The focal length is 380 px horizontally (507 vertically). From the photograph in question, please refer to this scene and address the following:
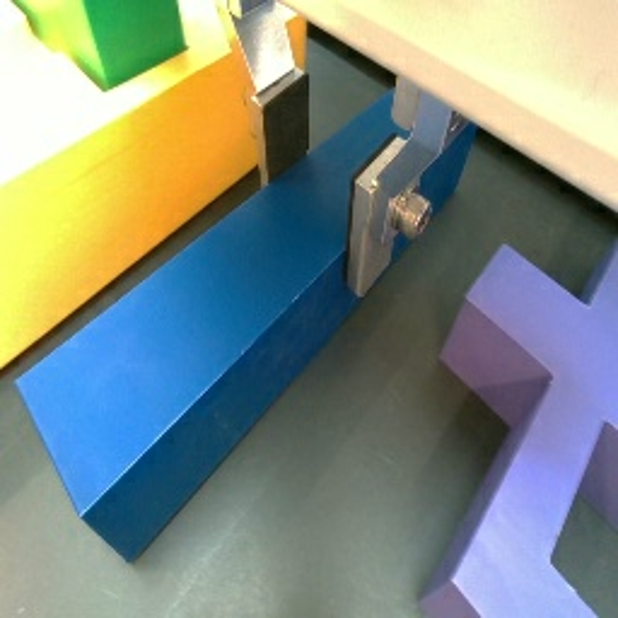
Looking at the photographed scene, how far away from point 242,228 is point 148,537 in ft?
0.263

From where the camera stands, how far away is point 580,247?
191mm

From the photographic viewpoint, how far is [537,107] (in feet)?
0.162

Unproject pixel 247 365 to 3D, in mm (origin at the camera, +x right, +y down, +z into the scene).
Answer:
(-16, 13, 113)

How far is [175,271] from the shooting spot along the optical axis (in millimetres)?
121

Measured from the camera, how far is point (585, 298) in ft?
0.490

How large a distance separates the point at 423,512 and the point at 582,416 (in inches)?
2.11

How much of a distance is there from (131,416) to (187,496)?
1.41 inches

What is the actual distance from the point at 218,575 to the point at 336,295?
8.1 cm

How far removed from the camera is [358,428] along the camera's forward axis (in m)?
0.140

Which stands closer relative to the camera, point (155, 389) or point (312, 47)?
point (155, 389)

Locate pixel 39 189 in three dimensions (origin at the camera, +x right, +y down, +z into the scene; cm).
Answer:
(-8.6, -2.9, 12.2)

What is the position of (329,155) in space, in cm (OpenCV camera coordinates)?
(1.1, -4.7, 15.4)

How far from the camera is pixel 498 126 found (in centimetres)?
5.5

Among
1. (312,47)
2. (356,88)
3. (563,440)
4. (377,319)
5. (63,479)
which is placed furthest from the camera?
(312,47)

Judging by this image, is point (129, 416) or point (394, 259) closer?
point (129, 416)

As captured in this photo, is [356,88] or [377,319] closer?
[377,319]

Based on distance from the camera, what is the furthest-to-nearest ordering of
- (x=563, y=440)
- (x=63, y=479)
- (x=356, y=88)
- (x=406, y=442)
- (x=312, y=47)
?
(x=312, y=47), (x=356, y=88), (x=406, y=442), (x=563, y=440), (x=63, y=479)

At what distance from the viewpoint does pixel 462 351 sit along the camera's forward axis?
14.5 cm

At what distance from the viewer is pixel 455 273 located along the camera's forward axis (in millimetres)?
178

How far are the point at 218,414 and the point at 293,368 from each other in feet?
0.123

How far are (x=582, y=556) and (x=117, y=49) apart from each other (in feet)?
0.684

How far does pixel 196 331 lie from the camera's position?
0.111 m
